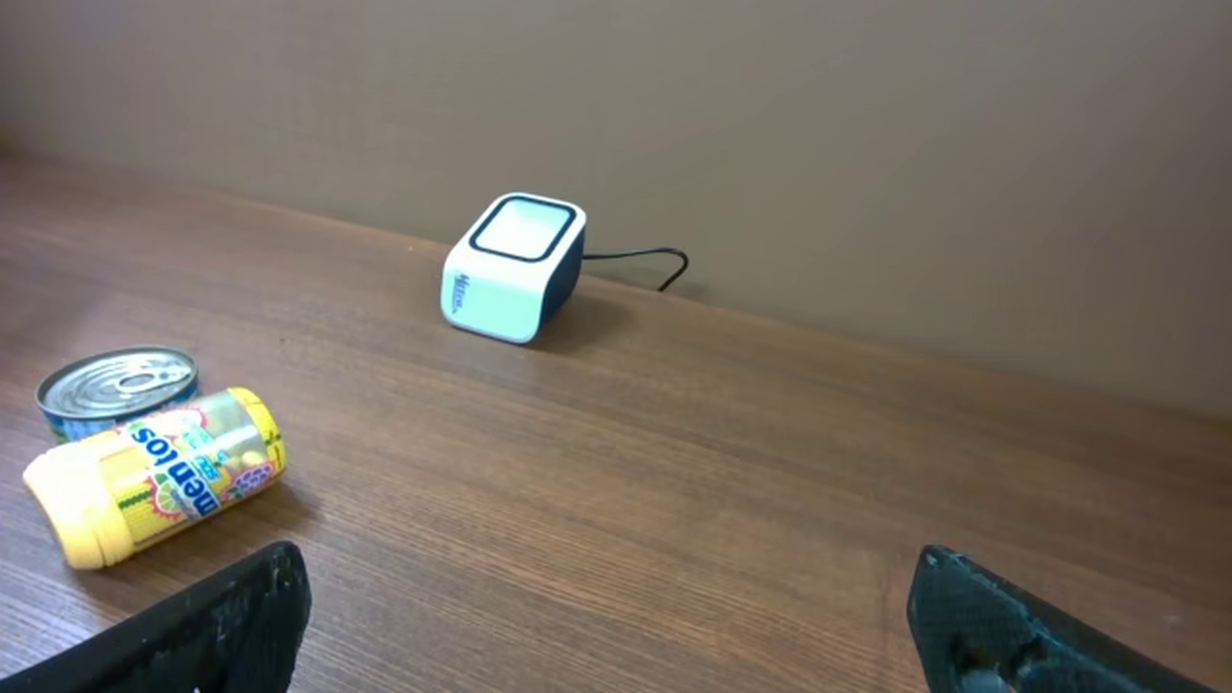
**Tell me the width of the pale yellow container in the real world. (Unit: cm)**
5.6

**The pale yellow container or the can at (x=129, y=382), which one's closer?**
pale yellow container

